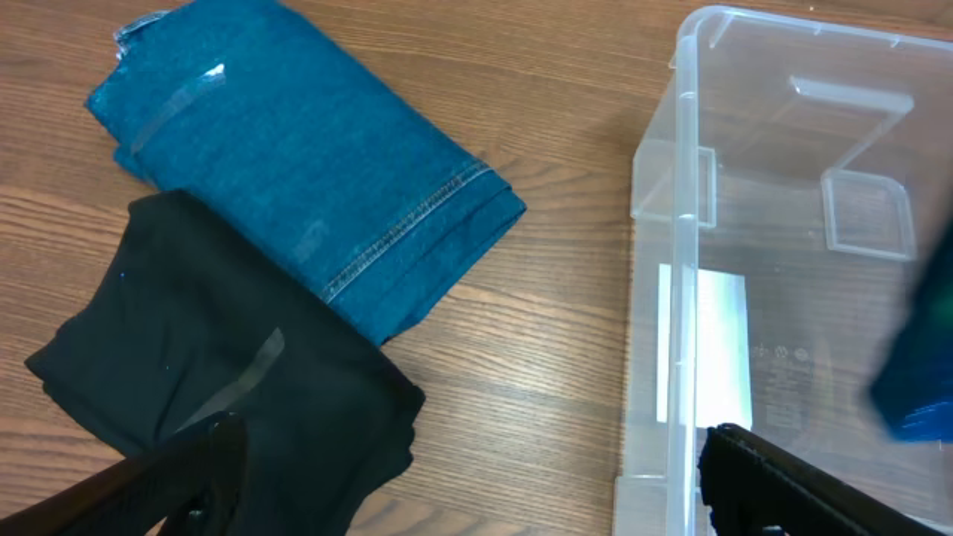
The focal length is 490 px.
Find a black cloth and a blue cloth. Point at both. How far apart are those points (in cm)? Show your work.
Black cloth: at (200, 335), depth ~ 31.4 cm
Blue cloth: at (253, 121), depth ~ 35.3 cm
Gap across the image ~ 15.3 cm
Depth gap = 35.3 - 31.4 = 3.9 cm
Total distance = sqrt(gap across the image**2 + depth gap**2) = sqrt(15.3**2 + 3.9**2) = 15.8 cm
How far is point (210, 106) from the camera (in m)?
0.352
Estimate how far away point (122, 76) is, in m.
0.348
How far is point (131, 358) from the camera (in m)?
0.311
